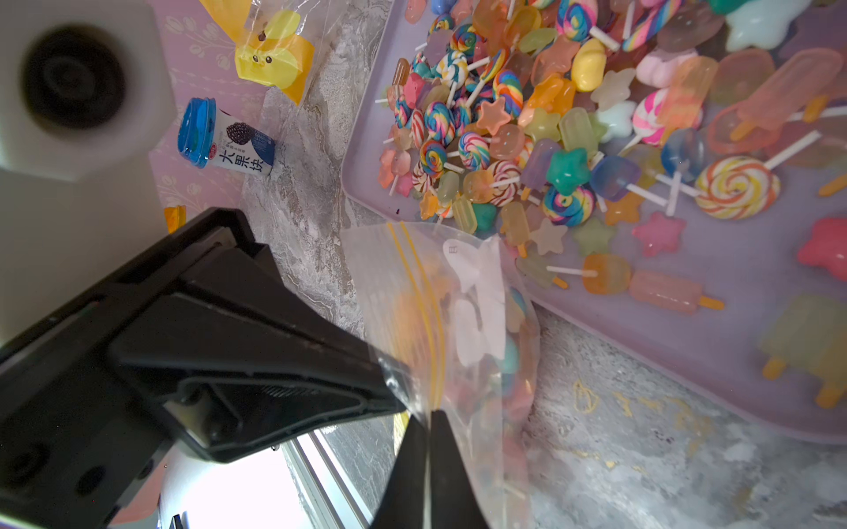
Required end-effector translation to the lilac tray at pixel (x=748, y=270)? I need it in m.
0.142 m right, 0.025 m up and 0.054 m forward from the fingertips.
